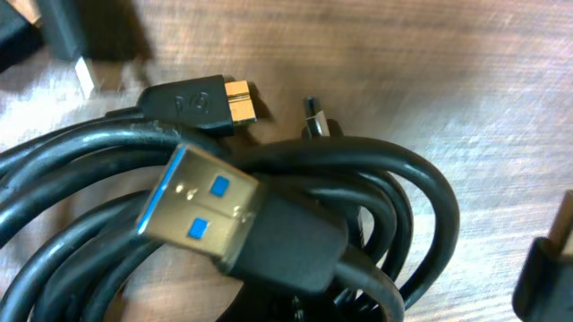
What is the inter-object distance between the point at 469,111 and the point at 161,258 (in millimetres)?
113

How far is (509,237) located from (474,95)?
68mm

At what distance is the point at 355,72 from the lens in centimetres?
8.7

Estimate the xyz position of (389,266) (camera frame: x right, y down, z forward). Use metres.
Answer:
(0.032, 0.033, 0.090)

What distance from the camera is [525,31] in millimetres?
98

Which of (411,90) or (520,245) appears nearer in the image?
(411,90)

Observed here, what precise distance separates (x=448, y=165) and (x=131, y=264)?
0.11 m

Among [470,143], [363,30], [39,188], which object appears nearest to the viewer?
[39,188]

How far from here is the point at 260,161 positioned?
0.07 metres

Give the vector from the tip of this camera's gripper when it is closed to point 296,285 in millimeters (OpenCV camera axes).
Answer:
(3, -8, -34)

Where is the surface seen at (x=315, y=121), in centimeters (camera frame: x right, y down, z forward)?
(0.8, -1.1, 8.0)

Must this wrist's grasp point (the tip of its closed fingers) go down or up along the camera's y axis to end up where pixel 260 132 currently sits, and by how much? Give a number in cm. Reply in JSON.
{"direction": "up", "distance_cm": 4.2}

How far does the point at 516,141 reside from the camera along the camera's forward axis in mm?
110

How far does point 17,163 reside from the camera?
6.5 centimetres

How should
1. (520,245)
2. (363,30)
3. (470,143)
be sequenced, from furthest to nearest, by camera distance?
(520,245)
(470,143)
(363,30)

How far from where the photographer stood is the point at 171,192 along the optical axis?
5.3cm

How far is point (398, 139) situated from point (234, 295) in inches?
2.98

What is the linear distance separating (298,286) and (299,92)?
52 mm

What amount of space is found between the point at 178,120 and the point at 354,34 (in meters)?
0.06

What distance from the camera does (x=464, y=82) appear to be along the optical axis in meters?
0.10

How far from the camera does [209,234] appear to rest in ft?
0.18

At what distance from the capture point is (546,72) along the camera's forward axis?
0.10m

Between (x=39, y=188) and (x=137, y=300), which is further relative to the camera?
(x=137, y=300)

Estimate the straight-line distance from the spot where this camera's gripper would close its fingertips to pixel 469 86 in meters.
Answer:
0.09

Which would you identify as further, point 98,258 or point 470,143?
point 470,143

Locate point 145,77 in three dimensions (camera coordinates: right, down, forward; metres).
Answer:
(-0.036, -0.022, 0.074)

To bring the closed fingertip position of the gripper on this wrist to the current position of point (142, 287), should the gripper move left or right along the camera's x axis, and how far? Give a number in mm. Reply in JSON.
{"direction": "left", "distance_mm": 43}
